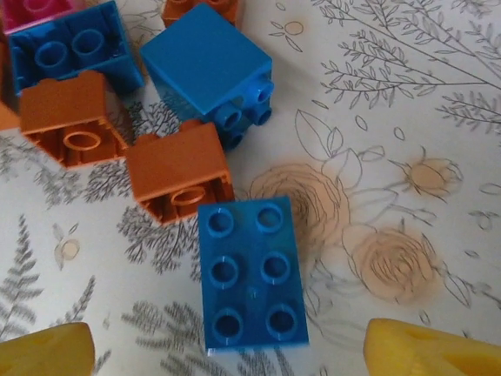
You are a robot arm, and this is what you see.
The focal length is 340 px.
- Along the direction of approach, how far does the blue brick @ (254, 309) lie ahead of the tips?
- Approx. 0.5 inches.
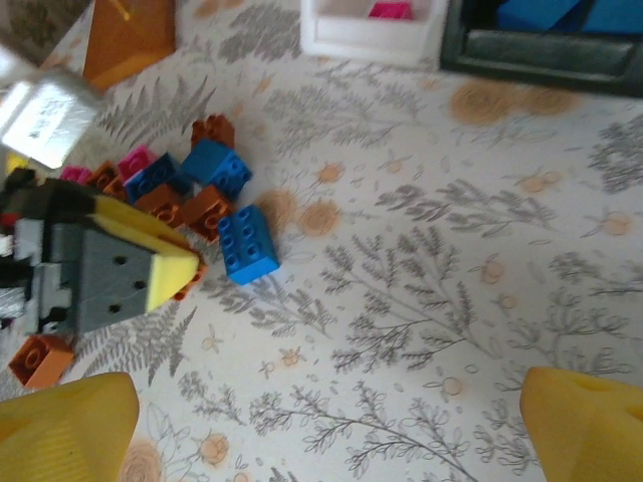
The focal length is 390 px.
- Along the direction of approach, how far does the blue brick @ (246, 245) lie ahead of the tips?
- Approx. 6.8 inches.
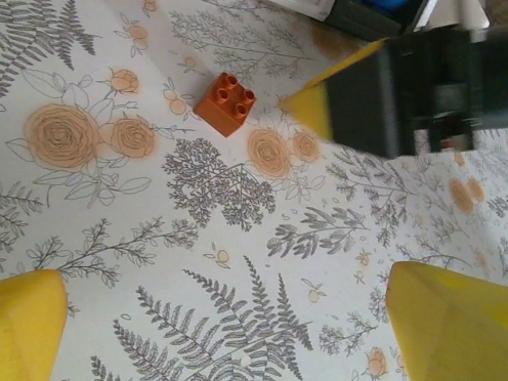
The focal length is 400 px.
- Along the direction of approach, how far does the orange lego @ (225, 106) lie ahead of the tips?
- Approx. 7.2 inches.
